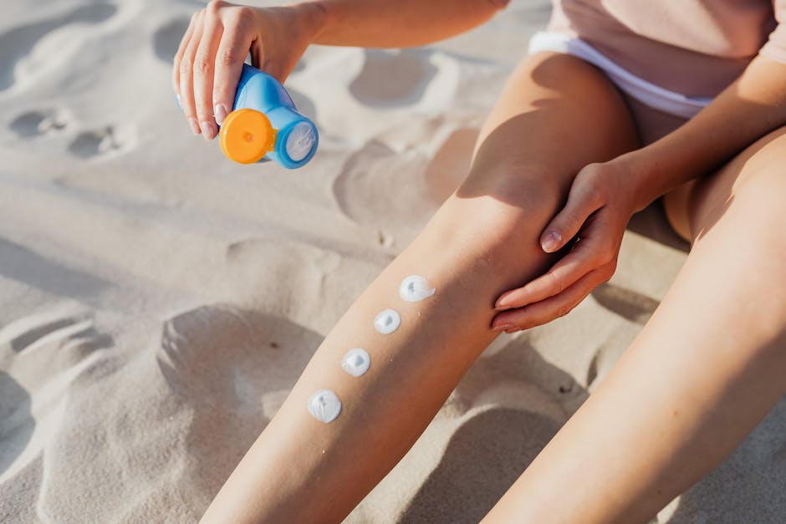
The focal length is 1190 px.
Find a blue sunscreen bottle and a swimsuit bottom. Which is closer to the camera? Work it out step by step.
Blue sunscreen bottle: pixel (266, 124), depth: about 104.2 cm
Swimsuit bottom: pixel (620, 74), depth: about 132.2 cm
Depths: 104.2 < 132.2
Answer: blue sunscreen bottle
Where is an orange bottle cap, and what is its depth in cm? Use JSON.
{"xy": [247, 136], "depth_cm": 104.1}
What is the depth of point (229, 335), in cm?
131.2
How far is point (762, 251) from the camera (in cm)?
100.3
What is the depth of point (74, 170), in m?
1.525
